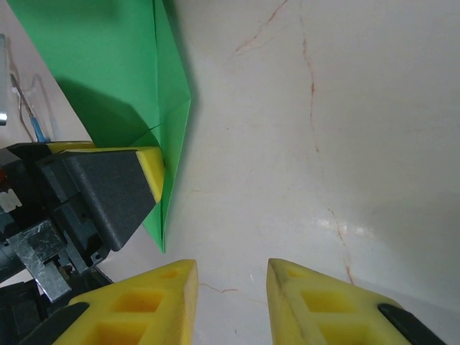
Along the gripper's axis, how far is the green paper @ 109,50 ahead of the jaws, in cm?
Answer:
10.3 cm
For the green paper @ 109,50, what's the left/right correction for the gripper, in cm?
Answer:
7.0 cm left
